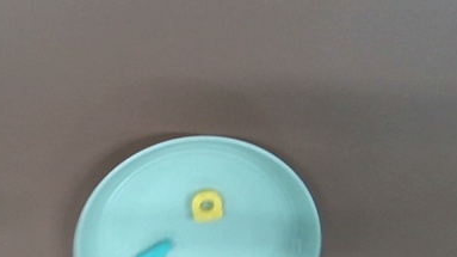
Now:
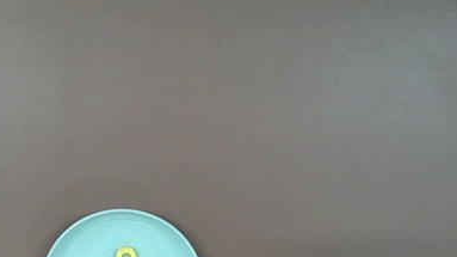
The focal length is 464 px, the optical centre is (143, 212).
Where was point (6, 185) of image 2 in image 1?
[23, 77]
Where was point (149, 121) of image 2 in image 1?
out of view
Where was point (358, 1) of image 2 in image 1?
out of view
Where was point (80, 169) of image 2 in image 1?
[149, 58]
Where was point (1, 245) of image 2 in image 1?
[13, 172]
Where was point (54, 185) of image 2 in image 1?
[102, 83]
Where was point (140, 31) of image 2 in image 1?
out of view
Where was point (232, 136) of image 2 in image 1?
[412, 24]
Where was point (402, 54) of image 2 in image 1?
out of view
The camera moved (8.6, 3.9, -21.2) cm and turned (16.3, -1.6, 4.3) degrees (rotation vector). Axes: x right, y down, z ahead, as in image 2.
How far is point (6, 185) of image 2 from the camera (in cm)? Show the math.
In image 1: (23, 77)
Lens distortion: small
With the camera's turn undone = (23, 77) rotated by (-16.3, 1.6, -4.3) degrees = (36, 221)
Disparity in y = 221 - 185 = 36 px
Pixels from centre = 221 - 212 = 9 px
Depth = (focal length · move down - pixels from centre · move ahead) / disparity = (464 · 3.9 - 9 · (-21.2)) / 36 = (1809.6 - (-190.8)) / 36 = 2000.4 / 36 = 55.6 cm
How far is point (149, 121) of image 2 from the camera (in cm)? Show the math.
In image 1: out of view, so can't triangulate
Depth ≈ 55.3 cm
